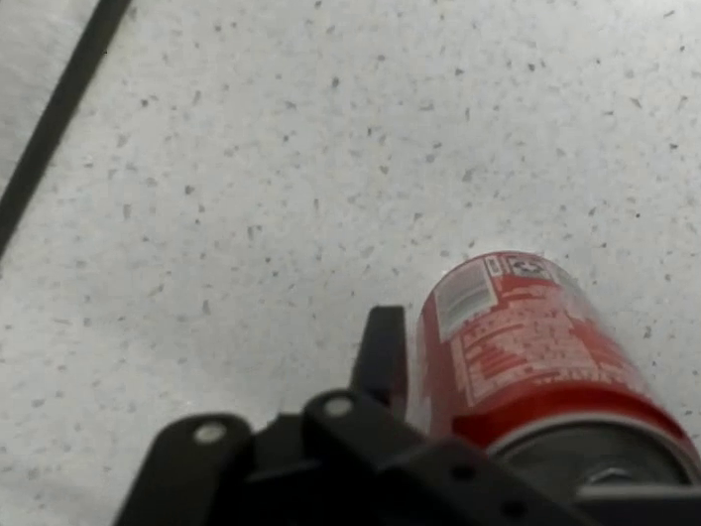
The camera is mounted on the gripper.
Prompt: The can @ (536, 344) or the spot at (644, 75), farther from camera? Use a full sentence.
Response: Out of the can @ (536, 344) and the spot at (644, 75), the one further from the camera is the spot at (644, 75).

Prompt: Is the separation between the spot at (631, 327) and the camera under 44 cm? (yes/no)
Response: yes

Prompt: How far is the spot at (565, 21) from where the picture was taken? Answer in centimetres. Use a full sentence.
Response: From the lens, the spot at (565, 21) is about 20.3 cm away.

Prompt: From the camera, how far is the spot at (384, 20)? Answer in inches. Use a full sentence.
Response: In this image, the depth of the spot at (384, 20) is roughly 8.1 in.

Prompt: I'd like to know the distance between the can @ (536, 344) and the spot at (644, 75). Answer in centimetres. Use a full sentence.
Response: Between the can @ (536, 344) and the spot at (644, 75), the distance is 10.1 cm.

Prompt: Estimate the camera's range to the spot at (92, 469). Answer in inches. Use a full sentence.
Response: The range from the camera to the spot at (92, 469) is 10.0 in.

